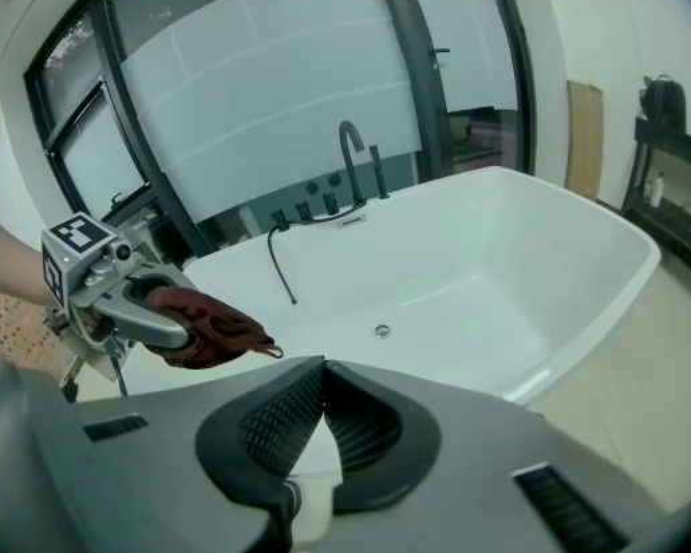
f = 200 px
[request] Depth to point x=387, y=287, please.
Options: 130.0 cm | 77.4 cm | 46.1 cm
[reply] 77.4 cm
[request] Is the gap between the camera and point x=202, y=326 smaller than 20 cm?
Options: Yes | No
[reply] Yes
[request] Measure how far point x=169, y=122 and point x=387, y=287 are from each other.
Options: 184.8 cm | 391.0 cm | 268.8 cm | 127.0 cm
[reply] 127.0 cm
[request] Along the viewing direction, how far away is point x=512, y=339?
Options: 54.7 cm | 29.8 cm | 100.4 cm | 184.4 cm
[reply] 54.7 cm
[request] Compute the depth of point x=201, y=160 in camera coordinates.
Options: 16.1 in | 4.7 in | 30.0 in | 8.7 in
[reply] 30.0 in
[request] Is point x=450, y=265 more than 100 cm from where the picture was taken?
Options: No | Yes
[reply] No
